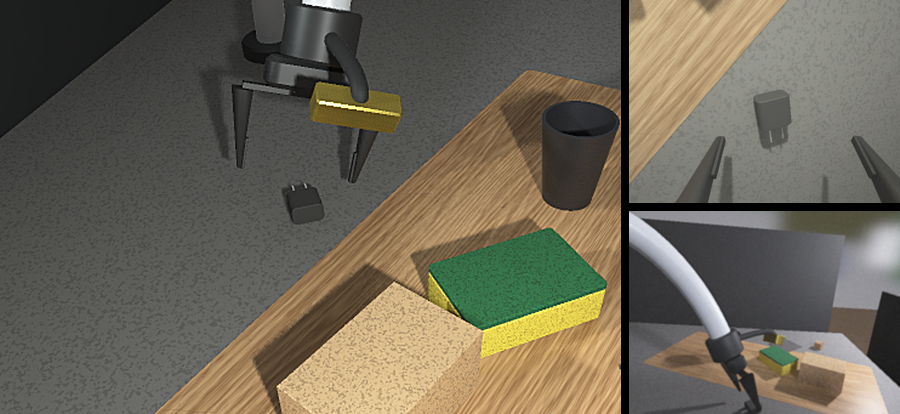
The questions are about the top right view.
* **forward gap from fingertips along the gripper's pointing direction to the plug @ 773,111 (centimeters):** 2
